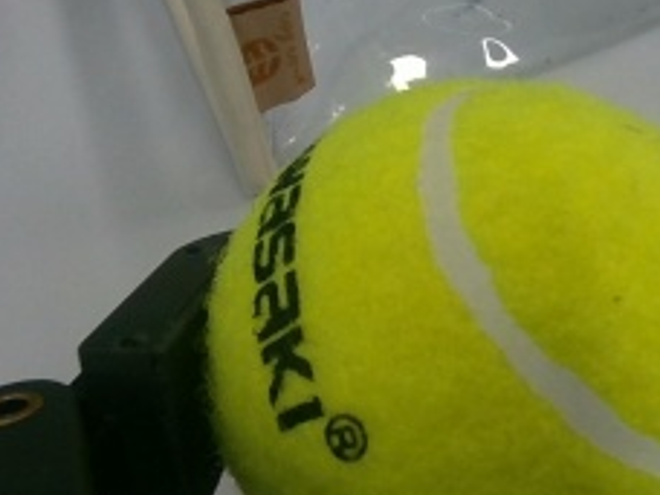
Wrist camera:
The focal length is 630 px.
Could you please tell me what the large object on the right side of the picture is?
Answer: A tennis ball
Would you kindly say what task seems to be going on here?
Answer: Gripping or handling a ball
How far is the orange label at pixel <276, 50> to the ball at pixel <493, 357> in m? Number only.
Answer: 0.118
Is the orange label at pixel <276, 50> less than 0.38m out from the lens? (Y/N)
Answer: Y
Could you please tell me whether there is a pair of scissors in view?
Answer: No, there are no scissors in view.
